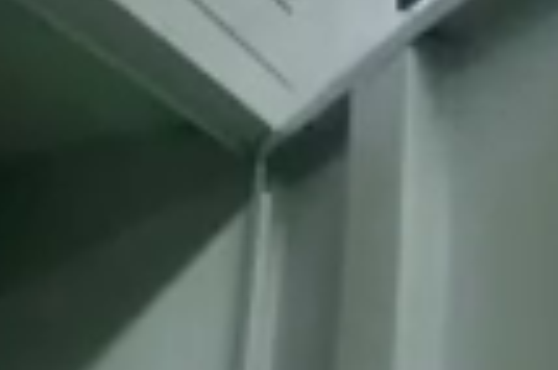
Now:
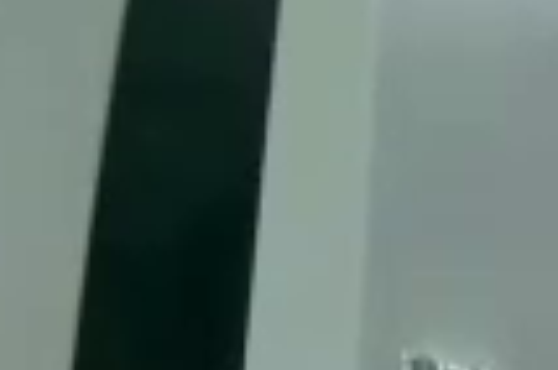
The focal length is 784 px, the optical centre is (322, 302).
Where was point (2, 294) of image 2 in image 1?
out of view
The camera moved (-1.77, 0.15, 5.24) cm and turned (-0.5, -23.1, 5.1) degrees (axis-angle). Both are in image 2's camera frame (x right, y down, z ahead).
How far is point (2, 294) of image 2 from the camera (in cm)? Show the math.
In image 1: out of view, so can't triangulate
Depth by eye ≈ 14.0 cm
